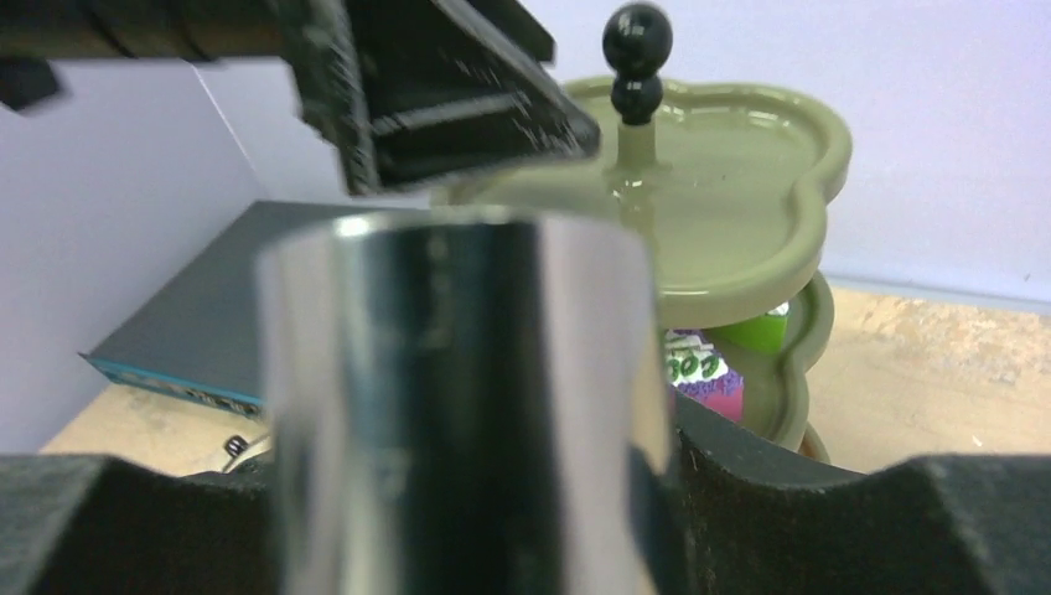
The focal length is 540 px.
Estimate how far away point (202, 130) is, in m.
0.706
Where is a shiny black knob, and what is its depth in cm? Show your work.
Position in the image: (636, 36)
Edge pixels: (609, 63), (663, 63)
Size in pixels = 663 - 609 = 54 px
Physical size ~ 2.2 cm
Distance = focal length * physical size / size in pixels = 540 * 2.2 / 54 = 22.0 cm
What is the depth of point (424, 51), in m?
0.157
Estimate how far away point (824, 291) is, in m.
0.330
